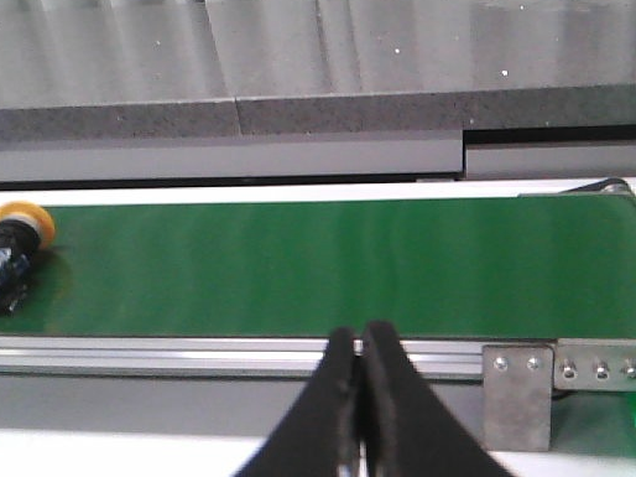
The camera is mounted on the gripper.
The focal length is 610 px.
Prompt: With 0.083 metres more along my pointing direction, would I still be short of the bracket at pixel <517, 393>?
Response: Yes.

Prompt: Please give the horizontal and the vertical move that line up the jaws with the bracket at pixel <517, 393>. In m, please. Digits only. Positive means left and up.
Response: -0.077, -0.126

